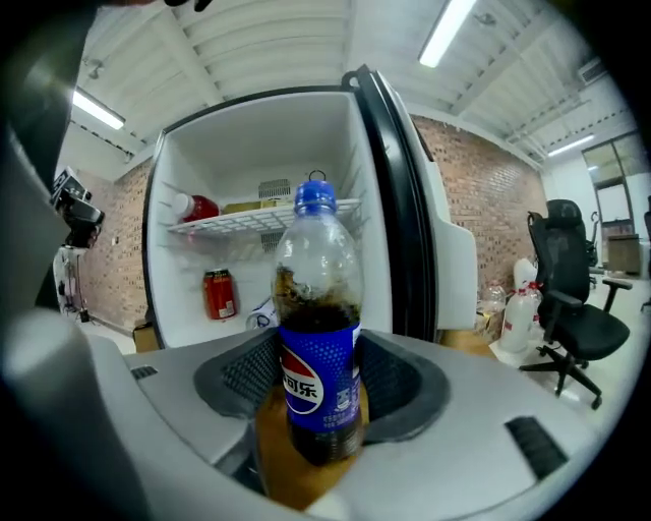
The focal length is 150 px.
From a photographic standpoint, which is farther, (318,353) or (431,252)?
(431,252)

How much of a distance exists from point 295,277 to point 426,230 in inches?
6.12

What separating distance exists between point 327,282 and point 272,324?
0.20 m

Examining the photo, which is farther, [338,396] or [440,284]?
[440,284]

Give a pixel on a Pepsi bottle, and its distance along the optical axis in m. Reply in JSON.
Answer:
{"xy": [317, 335], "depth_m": 0.075}

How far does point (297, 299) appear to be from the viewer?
7.8cm

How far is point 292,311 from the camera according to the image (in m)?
0.08

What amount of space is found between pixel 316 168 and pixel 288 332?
0.45m

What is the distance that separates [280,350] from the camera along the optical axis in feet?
0.29

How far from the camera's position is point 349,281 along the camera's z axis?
84mm

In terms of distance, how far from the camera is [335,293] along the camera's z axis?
0.08 meters

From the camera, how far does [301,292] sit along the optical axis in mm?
78

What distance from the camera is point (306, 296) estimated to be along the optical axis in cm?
7.7

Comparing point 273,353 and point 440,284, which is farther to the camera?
point 440,284

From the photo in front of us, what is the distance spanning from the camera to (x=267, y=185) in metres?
0.40

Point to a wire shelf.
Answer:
(265, 216)

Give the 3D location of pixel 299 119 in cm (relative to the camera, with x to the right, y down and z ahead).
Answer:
(-5.3, -28.2, 25.0)

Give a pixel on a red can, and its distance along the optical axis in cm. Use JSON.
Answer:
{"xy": [218, 294], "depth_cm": 30.4}

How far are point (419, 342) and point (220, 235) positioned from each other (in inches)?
17.09

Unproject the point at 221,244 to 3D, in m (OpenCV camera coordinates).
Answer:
(-0.296, -0.036, 0.388)
